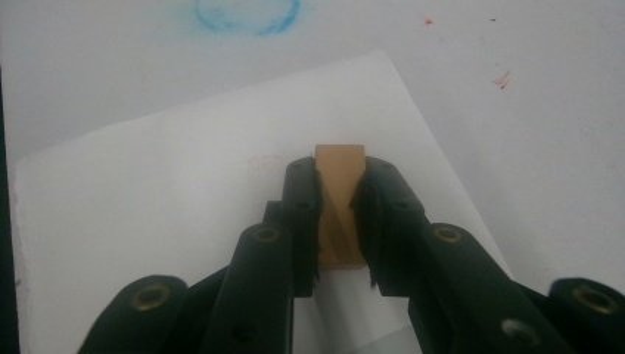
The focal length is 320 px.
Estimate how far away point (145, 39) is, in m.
0.14
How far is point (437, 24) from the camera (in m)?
0.15
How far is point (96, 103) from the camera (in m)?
0.13
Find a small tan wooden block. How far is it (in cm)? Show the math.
Pixel: (339, 158)
Edges: (340, 145), (340, 267)
Span in the image = 267 - 145 = 122 px
Actual span ~ 3.7 cm
Distance = focal length * actual span / span in the image = 320 * 3.7 / 122 = 9.7 cm
